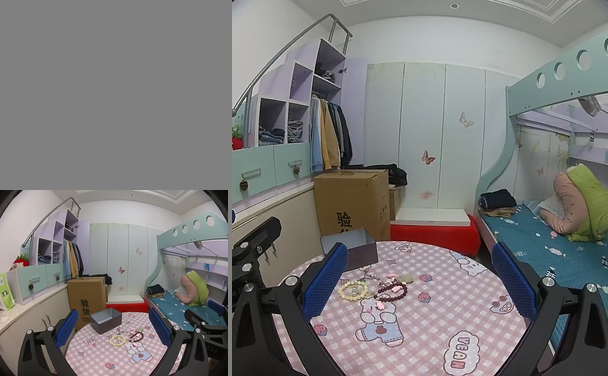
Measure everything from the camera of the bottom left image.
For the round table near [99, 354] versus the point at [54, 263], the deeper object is the point at [54, 263].
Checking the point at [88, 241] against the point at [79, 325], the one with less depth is the point at [79, 325].
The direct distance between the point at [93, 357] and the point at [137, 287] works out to 1.6 meters.
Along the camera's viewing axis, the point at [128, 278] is 1.7 meters out.
